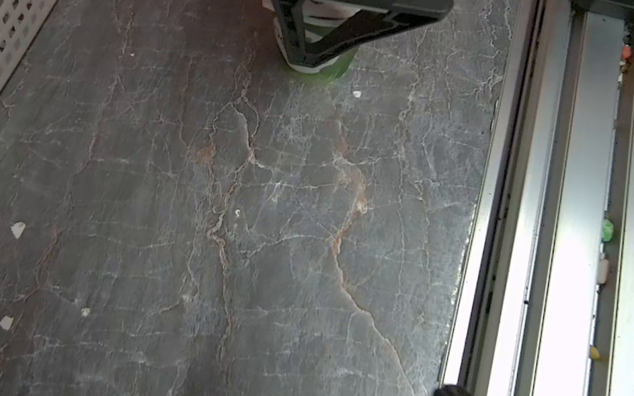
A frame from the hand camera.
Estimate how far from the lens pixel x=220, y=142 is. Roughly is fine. ~27 cm
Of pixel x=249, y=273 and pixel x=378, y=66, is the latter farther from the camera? yes
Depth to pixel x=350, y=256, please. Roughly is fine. ~25 cm
